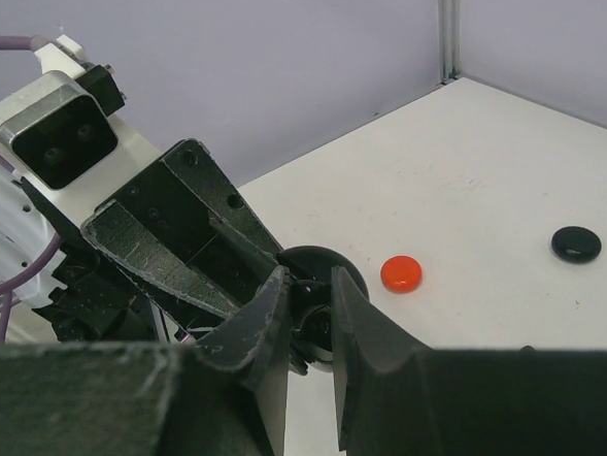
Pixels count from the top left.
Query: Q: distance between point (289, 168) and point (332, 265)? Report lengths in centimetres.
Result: ~58 cm
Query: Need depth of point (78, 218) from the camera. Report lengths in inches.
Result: About 8 in.
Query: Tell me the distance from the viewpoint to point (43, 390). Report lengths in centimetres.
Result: Around 3 cm.
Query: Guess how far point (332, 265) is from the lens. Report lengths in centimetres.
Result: Estimated at 17 cm.
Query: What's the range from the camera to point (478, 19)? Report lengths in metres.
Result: About 0.74 m from the camera.
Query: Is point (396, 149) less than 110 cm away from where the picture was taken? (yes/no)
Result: Yes
